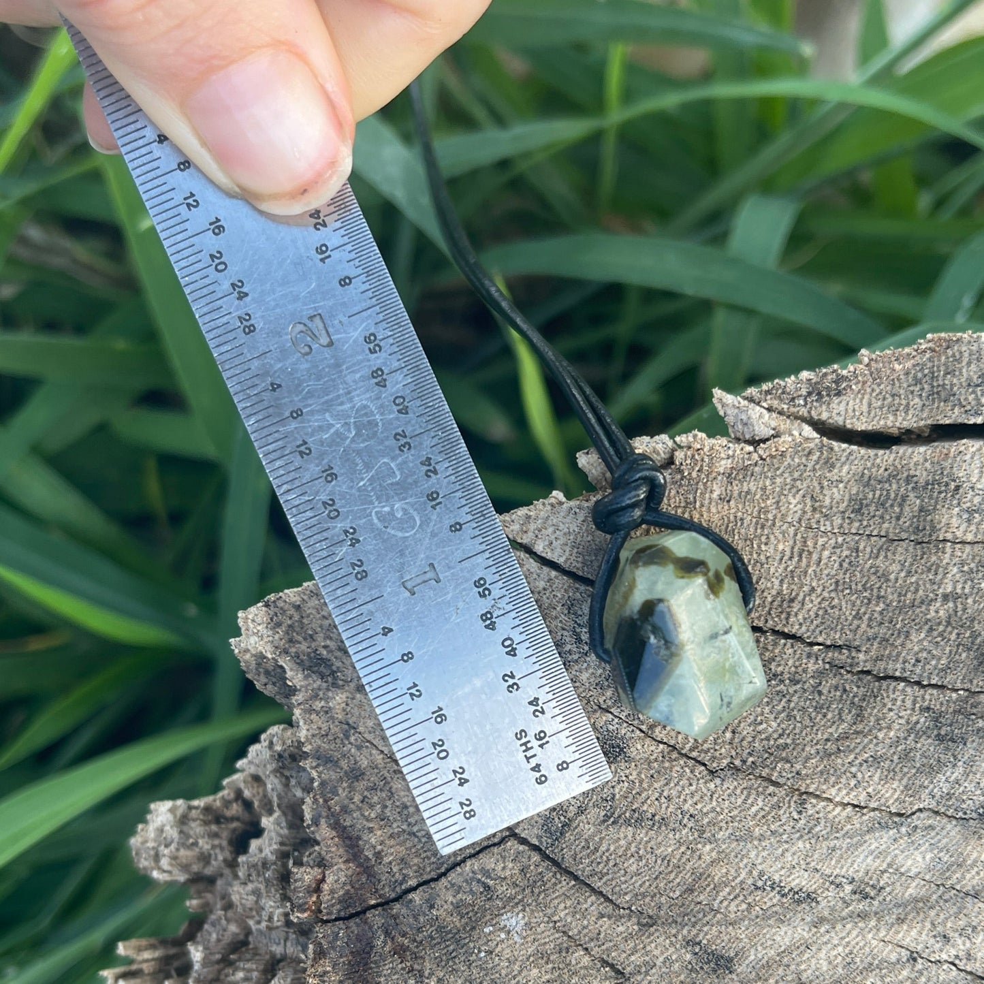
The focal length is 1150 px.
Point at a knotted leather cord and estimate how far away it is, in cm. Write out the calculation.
Position in the image: (592, 416)
Endpoints: (410, 86), (632, 707)
Span in the image = sqrt((632 - 410)^2 + (707 - 86)^2) = 659 px
Actual span ≈ 6.4 cm
Distance from the camera = focal length * actual span / span in the image = 1150 * 6.4 / 659 = 11.2 cm
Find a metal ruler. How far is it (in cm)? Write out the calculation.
Position in the image: (376, 492)
Endpoints: (75, 31), (535, 811)
Span in the image = sqrt((535 - 75)^2 + (811 - 31)^2) = 906 px
Actual span ≈ 9.1 cm
Distance from the camera = focal length * actual span / span in the image = 1150 * 9.1 / 906 = 11.6 cm
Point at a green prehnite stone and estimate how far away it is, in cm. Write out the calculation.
Position in the image: (683, 634)
Endpoints: (652, 537), (712, 732)
Span in the image = sqrt((712 - 652)^2 + (732 - 537)^2) = 204 px
Actual span ≈ 1.9 cm
Distance from the camera = focal length * actual span / span in the image = 1150 * 1.9 / 204 = 10.7 cm
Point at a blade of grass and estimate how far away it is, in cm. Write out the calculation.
Position in the image: (688, 276)
Endpoints: (490, 250), (882, 329)
Span in the image = sqrt((882 - 490)^2 + (329 - 250)^2) = 400 px
Actual span ≈ 5.1 cm
Distance from the camera = focal length * actual span / span in the image = 1150 * 5.1 / 400 = 14.7 cm
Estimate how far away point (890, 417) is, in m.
0.108
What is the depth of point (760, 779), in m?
0.110
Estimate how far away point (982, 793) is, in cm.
10.9
